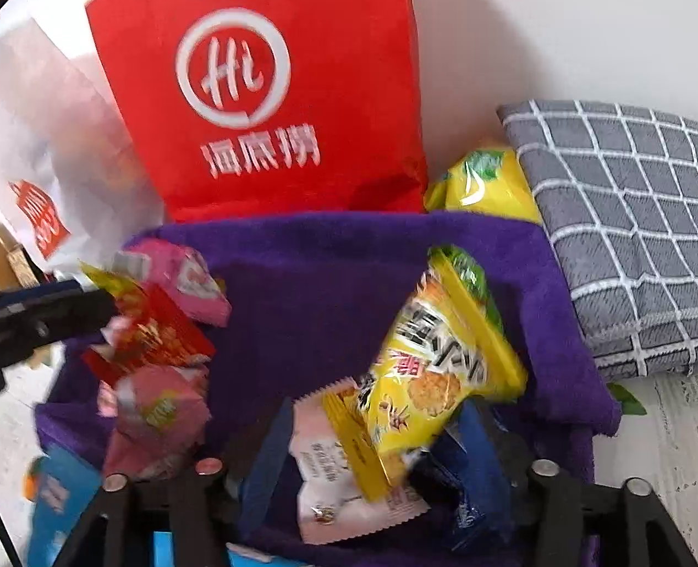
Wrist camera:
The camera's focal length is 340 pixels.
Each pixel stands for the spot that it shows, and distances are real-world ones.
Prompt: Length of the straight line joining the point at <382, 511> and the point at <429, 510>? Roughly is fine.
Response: ~2 cm

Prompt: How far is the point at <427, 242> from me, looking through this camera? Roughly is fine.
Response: ~22 cm

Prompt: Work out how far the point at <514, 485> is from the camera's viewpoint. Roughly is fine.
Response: ~6 cm

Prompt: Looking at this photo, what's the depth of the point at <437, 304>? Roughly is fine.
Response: ~13 cm

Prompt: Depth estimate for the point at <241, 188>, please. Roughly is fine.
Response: ~25 cm

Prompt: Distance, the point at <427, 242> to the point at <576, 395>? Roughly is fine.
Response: ~14 cm

